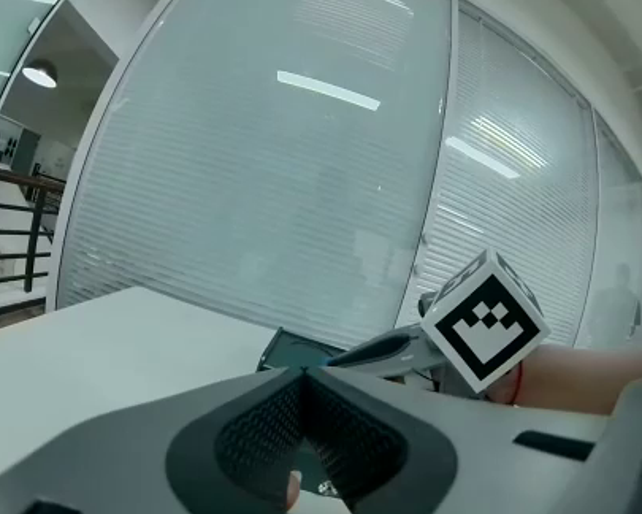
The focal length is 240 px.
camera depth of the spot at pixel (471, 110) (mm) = 750
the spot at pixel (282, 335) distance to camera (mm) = 454
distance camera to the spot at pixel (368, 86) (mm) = 683
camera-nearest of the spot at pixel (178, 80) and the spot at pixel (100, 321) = spot at pixel (100, 321)
